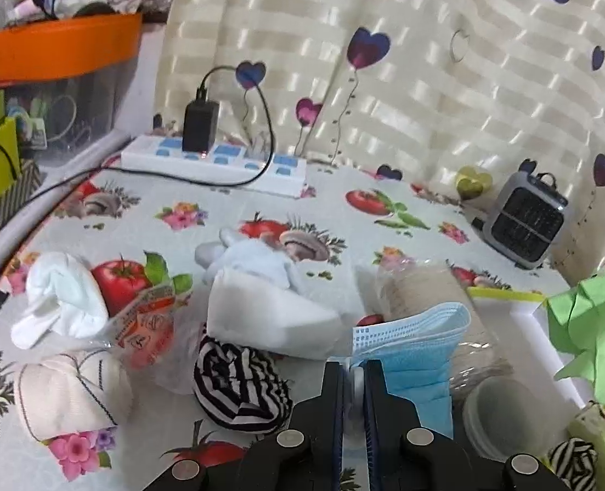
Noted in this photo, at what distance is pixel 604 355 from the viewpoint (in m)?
0.12

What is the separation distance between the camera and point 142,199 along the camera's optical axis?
36.8 cm

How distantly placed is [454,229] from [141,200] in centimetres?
44.8

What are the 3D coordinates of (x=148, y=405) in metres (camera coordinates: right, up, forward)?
(-0.106, -0.101, 0.190)

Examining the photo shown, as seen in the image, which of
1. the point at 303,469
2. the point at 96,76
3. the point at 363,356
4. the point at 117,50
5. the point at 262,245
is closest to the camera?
the point at 303,469

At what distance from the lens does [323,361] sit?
24.9 cm

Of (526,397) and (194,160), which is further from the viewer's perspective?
(194,160)

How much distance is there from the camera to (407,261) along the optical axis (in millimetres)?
387

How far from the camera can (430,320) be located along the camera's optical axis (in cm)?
13.8

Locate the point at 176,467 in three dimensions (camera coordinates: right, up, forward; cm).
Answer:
(-3.2, -5.1, 6.4)

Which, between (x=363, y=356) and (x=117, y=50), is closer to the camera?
(x=363, y=356)

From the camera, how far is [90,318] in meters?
0.21

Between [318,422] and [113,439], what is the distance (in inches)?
6.61

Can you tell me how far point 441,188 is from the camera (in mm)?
574

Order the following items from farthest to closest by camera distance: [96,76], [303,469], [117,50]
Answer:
[96,76] → [117,50] → [303,469]

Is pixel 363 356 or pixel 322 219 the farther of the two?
pixel 322 219

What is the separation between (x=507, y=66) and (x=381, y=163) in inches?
11.10

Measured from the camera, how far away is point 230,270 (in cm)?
22.0

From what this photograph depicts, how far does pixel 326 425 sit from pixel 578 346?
6.49 inches

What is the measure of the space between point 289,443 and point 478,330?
19.6 cm

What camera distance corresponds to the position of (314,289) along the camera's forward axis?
0.31 meters

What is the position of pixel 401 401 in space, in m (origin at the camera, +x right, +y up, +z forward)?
(0.028, -0.044, 0.086)

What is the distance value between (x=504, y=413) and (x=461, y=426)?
1.22 inches
